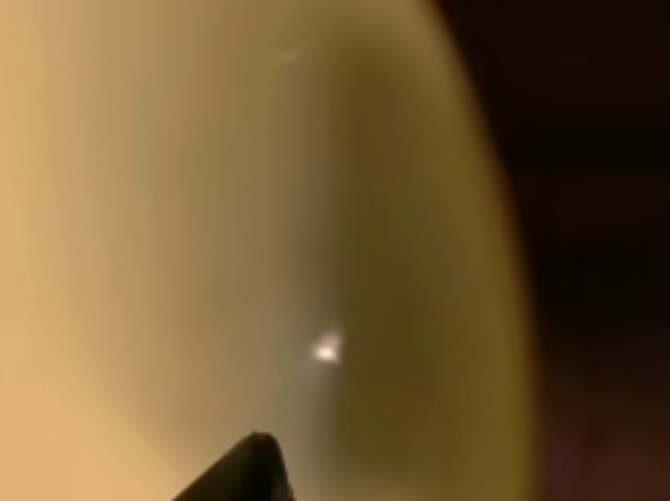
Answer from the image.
1. Distance from camera to the point at [220, 246]: does it exceed 20 cm?
no
2. Would the point at [166, 414] be more than 20 cm from the camera in this shot?
no
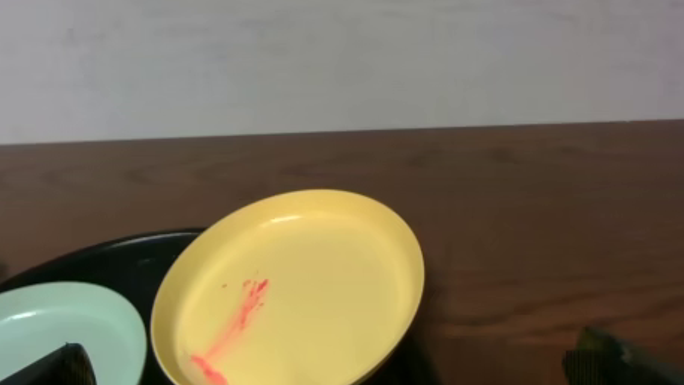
3. Distance from camera to the point at [41, 48]: does it exceed 40 cm?
yes
4. Would the point at [381, 175] be more than 35 cm from the camera in this shot?
yes
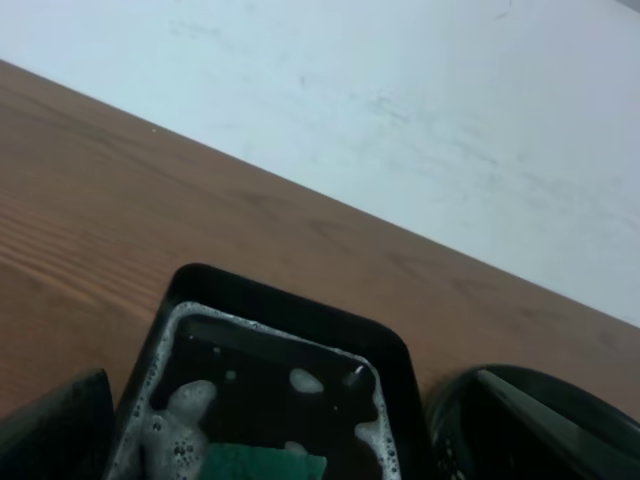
5. Distance from camera to the point at [588, 447]: does it exceed 5 cm?
yes
6. Would the point at [367, 204] be more than 36 cm from the camera in this shot?
yes
